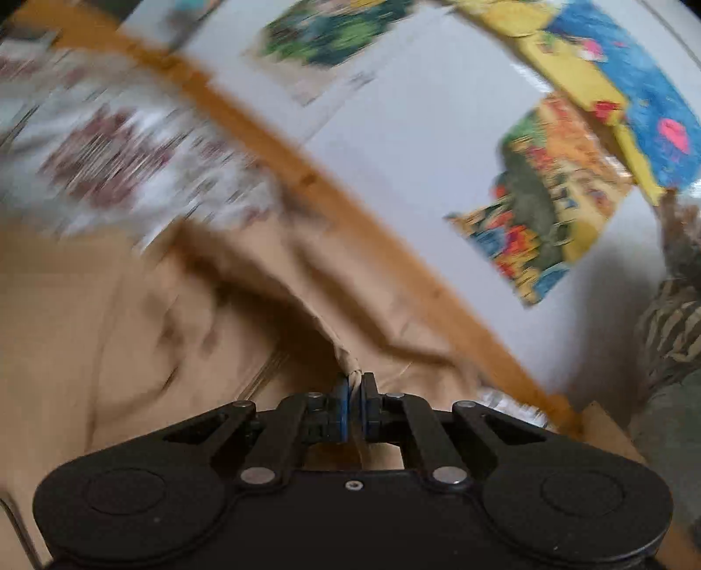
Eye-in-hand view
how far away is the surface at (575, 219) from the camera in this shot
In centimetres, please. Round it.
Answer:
Close to 50 centimetres.
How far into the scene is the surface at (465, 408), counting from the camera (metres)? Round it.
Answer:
Depth: 0.09 metres.
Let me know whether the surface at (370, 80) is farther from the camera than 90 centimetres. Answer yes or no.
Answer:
No
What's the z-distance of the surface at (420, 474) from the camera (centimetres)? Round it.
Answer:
It's 6 centimetres away.
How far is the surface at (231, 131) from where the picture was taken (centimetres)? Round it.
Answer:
Roughly 53 centimetres.
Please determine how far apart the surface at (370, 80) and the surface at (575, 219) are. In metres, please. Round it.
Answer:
Close to 0.48 metres.
